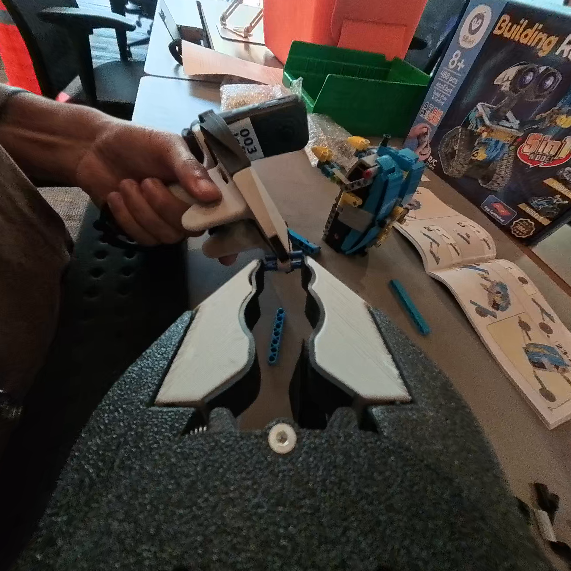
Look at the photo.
How much farther from the viewer is the spot at pixel (x=157, y=257) than the spot at pixel (x=123, y=161)? Use mm. Number only.
51

How far is the spot at pixel (x=342, y=48) away from the spot at pixel (x=451, y=275)? Use mm. Number only.
592

Straight-line distance, the spot at pixel (x=324, y=371) to the spot at pixel (x=28, y=144)? Use mm. Number only.
263

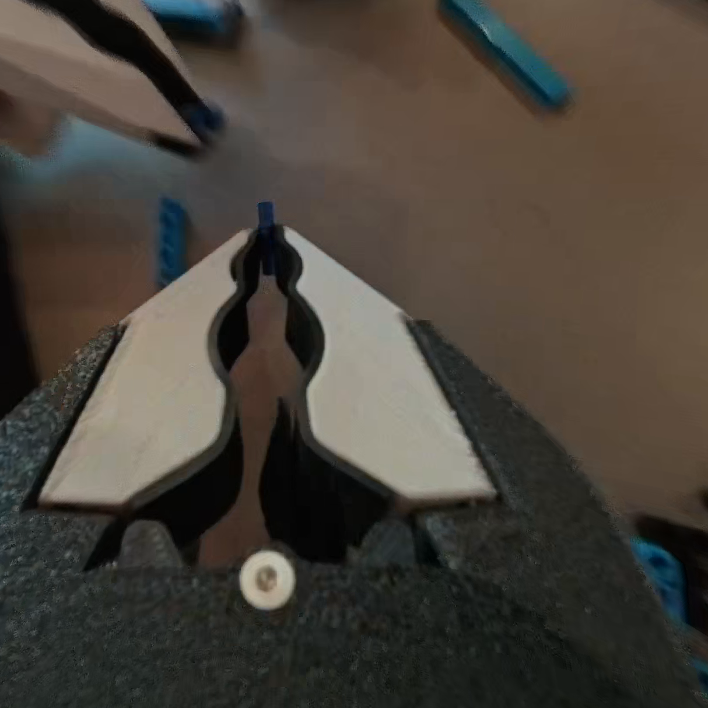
How much farther from the viewer is the spot at pixel (x=376, y=224) than the spot at pixel (x=409, y=442)? Use mm. Number only.
104

How far is the spot at pixel (x=461, y=208) away from the spot at pixel (x=465, y=641)? Use mm. Number only.
152

Straight-line distance, the spot at pixel (x=620, y=58) to the spot at pixel (x=409, y=442)? Use mm. Number only.
184

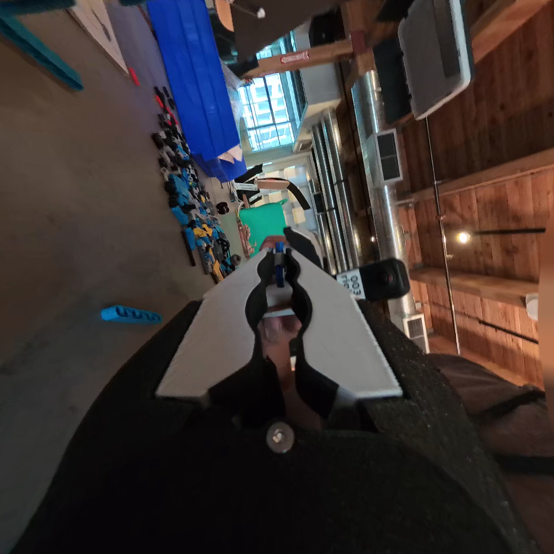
How much farther from the viewer is the spot at pixel (x=410, y=256) than the spot at pixel (x=87, y=388)? Use mm. Number only.
4186

How far is the spot at pixel (x=529, y=510) away from the spot at pixel (x=540, y=85)? Use mm. Number only.
3342

Straight-line distance, the spot at pixel (x=410, y=256) to the spot at pixel (x=87, y=388)? Use mm. Number only.
4855

